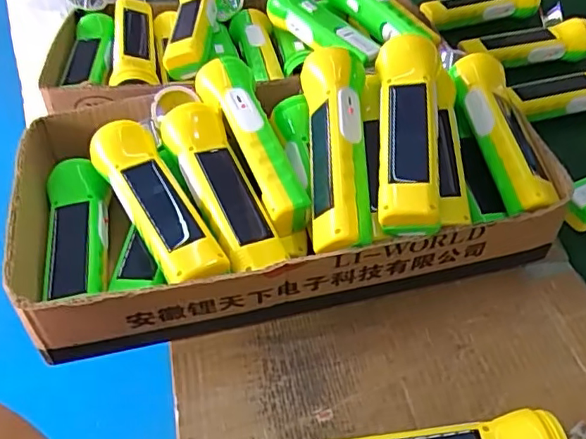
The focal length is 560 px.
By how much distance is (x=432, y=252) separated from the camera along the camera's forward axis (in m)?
0.416

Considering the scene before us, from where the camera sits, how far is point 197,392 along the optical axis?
40.1 cm

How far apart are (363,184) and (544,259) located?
0.604 feet

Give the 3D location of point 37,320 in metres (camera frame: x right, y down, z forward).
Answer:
(-0.165, 0.065, 0.365)

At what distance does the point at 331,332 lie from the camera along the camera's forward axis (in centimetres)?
42.9

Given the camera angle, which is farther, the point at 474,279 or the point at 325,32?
the point at 325,32

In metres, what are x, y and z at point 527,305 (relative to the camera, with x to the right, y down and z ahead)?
(0.188, 0.069, 0.443)

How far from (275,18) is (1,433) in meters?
0.515

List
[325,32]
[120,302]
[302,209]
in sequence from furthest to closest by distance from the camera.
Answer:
[325,32] → [302,209] → [120,302]

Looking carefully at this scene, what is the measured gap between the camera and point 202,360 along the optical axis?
415mm

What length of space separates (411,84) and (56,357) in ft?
1.089

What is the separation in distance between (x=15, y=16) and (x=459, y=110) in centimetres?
132.6

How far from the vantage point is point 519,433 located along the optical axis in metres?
0.331

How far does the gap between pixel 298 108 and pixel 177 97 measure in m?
0.103

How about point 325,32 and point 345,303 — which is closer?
point 345,303

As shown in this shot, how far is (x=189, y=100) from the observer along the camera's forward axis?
47.3 cm

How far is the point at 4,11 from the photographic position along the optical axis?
1.616m

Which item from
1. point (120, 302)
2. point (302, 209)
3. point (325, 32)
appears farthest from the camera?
point (325, 32)

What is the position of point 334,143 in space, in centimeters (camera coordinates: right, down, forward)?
(3.1, -5.7, 41.9)

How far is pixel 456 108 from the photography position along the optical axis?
50.5 cm

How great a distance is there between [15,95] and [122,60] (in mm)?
1164

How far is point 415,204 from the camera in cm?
37.6
